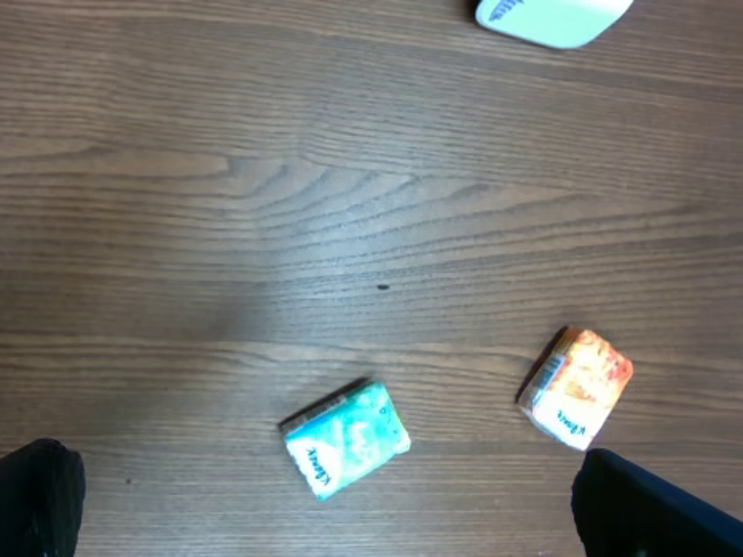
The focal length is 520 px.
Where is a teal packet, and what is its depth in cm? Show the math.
Position in the image: (346, 436)
Endpoints: (297, 464), (394, 411)
Size in the image = √((394 - 297)² + (464 - 411)²) = 111 px
Actual size ≈ 7.2 cm
Distance from the camera = focal length × actual size / size in the image = 520 × 7.2 / 111 = 33.7 cm
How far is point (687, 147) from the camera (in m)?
0.408
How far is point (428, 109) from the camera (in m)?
0.368
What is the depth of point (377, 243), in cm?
36.7
